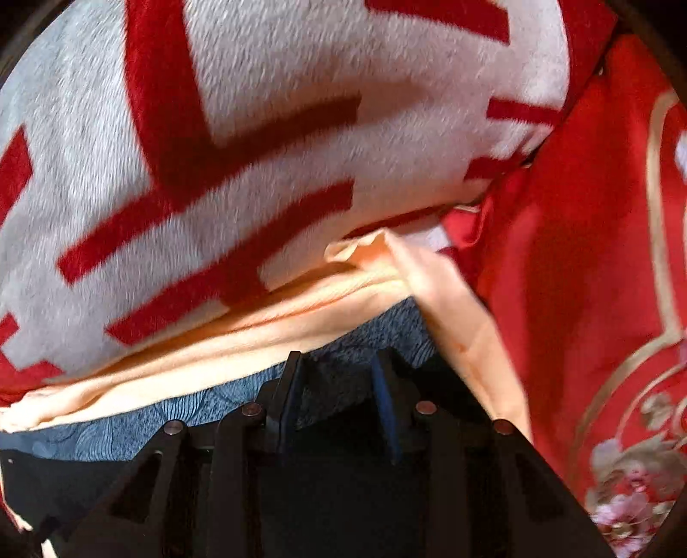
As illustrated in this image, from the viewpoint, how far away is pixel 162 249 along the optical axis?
79mm

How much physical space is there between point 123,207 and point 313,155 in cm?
6.5

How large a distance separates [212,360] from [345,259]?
0.088 meters

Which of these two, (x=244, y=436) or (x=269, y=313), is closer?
(x=244, y=436)

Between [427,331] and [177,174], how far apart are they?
0.392 ft

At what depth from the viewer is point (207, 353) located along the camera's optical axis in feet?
0.411

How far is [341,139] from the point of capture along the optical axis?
0.077 meters

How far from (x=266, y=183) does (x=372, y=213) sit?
0.172 feet

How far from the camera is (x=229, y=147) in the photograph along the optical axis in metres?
0.063

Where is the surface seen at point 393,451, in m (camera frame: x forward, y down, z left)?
(0.063, 0.045, -0.016)

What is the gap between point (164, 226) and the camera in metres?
0.072

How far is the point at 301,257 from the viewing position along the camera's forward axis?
12.0cm

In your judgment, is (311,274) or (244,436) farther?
(311,274)

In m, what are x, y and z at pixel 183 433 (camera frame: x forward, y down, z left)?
(0.066, 0.046, 0.049)

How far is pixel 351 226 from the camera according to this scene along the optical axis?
0.383ft

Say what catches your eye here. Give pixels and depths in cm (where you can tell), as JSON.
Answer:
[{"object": "pants", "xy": [65, 477]}, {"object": "waistband", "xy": [232, 399], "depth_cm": 12.3}, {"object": "red-and-white blanket", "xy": [256, 129], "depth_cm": 6.2}, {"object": "red satin cover", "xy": [580, 258]}]

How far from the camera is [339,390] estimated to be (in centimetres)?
11.7

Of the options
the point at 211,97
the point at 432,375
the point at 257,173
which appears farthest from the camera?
the point at 432,375
